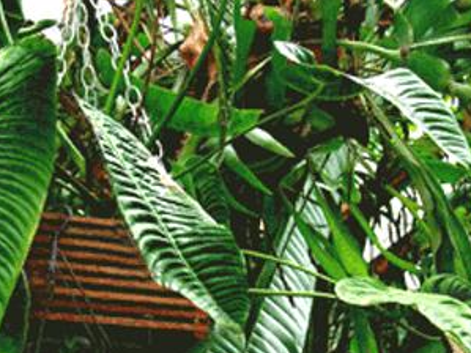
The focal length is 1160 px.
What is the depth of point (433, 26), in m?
2.075
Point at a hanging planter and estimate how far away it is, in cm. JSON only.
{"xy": [101, 279], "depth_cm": 168.3}
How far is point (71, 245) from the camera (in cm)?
168.2
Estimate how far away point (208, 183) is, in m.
1.803
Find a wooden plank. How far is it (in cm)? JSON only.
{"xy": [126, 322], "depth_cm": 167.8}
